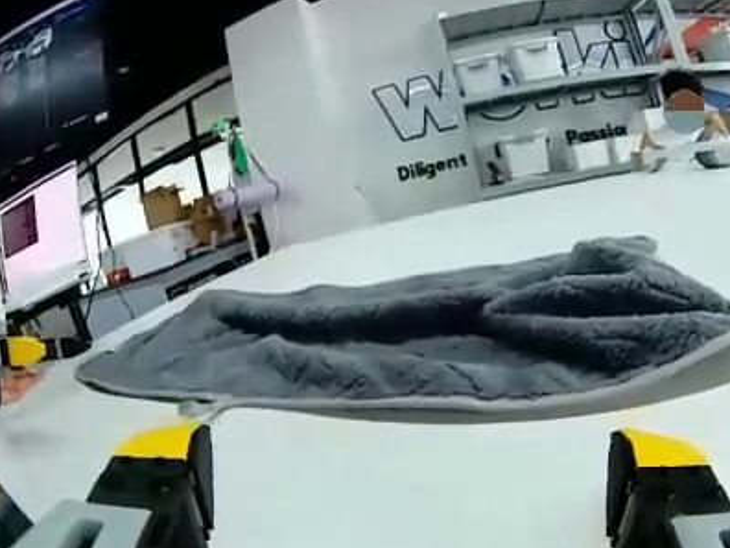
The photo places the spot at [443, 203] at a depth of 281 cm.
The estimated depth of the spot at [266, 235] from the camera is 303 cm.
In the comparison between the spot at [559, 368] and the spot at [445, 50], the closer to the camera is the spot at [559, 368].
